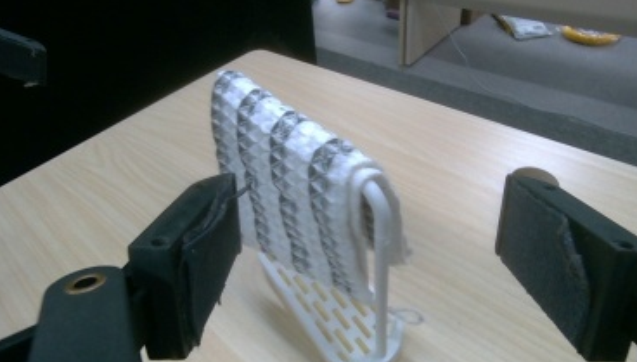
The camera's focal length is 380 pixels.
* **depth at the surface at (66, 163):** 21 in
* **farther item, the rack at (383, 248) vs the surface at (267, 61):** the surface at (267, 61)
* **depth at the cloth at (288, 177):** 8 in
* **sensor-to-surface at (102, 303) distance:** 2 in
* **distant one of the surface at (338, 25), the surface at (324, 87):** the surface at (338, 25)
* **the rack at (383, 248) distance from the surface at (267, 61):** 22 in
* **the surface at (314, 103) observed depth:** 22 in
